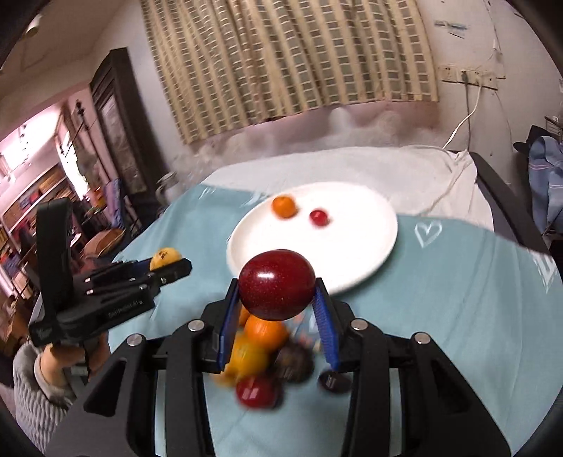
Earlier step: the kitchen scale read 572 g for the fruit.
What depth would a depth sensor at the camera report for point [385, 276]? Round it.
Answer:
Roughly 9 inches.
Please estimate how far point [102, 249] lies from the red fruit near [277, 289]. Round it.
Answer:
Roughly 80 inches.
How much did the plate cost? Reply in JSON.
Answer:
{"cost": null, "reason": "can't tell from the photo"}
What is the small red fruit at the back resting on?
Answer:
The white plate
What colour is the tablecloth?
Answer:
Blue-green
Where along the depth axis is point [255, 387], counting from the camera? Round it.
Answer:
Roughly 6 inches.
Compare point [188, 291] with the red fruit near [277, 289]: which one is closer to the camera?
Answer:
The red fruit near [277, 289].
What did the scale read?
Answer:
The scale read 572 g.
